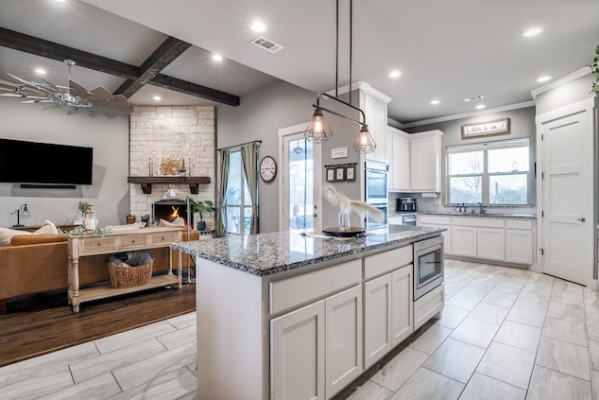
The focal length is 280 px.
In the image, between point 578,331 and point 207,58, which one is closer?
point 578,331

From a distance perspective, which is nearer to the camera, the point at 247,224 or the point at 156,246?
the point at 156,246

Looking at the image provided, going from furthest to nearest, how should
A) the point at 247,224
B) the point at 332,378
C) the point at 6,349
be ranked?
the point at 247,224
the point at 6,349
the point at 332,378

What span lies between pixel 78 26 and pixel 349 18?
3.13 meters

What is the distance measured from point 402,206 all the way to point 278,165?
9.37 feet

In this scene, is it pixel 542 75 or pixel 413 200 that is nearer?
pixel 542 75

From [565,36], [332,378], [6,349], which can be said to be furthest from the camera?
[565,36]

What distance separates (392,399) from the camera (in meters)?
1.66

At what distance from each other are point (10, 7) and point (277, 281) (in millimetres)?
4027

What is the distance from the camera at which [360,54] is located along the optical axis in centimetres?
313

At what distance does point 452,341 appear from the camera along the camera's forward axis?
91.7 inches

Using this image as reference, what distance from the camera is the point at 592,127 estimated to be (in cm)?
359

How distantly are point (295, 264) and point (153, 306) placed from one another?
98.9 inches

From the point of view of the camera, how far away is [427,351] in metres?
2.19

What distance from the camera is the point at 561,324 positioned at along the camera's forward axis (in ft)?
8.56

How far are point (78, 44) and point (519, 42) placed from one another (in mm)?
5195

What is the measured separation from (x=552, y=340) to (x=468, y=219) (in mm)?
2970

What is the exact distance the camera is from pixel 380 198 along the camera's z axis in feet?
14.0

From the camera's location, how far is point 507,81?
3.93m

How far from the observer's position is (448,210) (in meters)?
5.75

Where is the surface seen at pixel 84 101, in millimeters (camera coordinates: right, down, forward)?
(-3004, -1374, 3978)

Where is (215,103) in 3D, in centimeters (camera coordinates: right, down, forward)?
(-180, -208, 613)

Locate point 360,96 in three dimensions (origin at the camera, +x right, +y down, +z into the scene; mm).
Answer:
(833, -1409, 3894)
